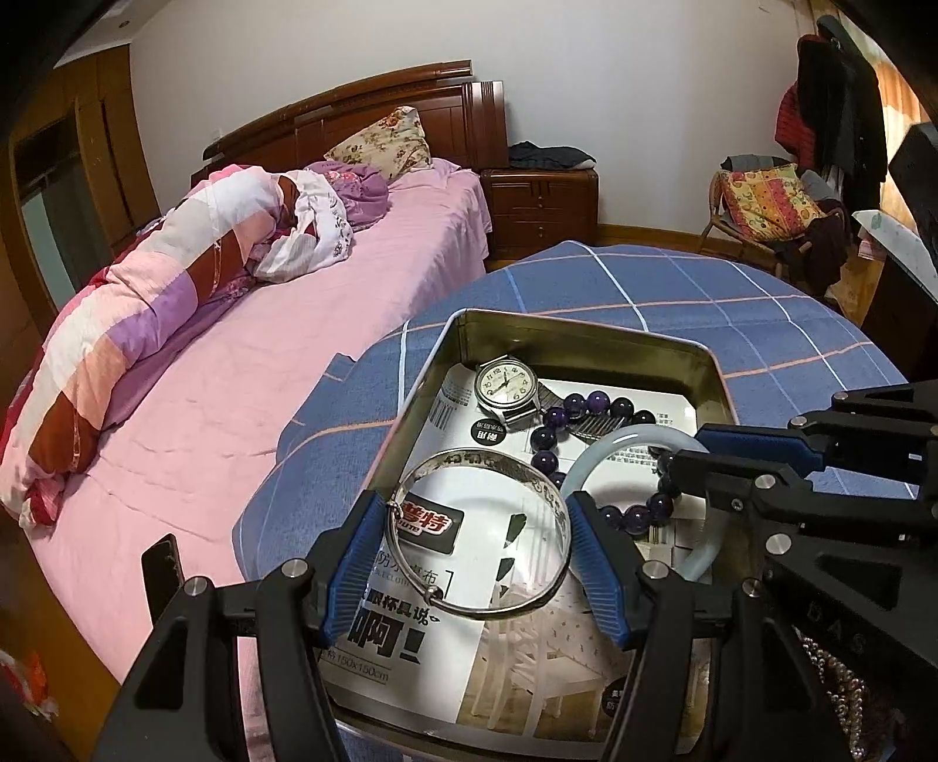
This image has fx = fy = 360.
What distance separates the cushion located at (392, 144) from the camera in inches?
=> The cushion located at (392, 144) appears at a camera distance of 49.4 in.
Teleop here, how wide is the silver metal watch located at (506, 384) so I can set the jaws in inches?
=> The silver metal watch located at (506, 384) has a width of 1.4 in.
